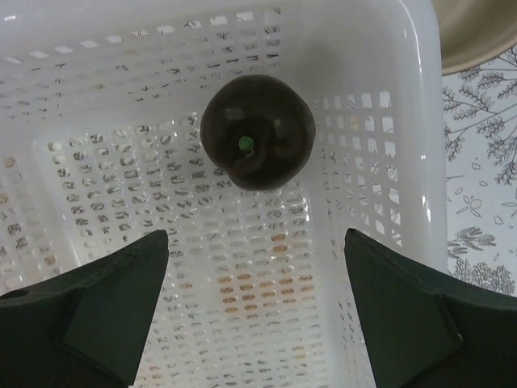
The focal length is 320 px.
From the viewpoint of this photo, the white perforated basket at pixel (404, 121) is 12.0 cm away.
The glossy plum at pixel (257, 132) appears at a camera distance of 15.6 cm.
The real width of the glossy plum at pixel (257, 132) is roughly 5.8 cm.
